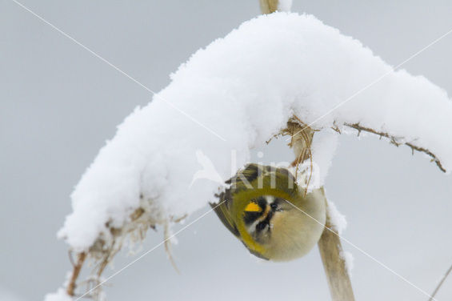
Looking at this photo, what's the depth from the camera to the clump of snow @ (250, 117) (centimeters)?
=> Approximately 24 cm.
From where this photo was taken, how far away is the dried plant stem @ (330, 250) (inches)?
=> That's 13 in.
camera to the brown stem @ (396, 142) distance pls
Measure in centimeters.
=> It's roughly 28 cm from the lens.
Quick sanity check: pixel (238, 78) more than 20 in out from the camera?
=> No.
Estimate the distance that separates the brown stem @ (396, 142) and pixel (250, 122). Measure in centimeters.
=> approx 8 cm
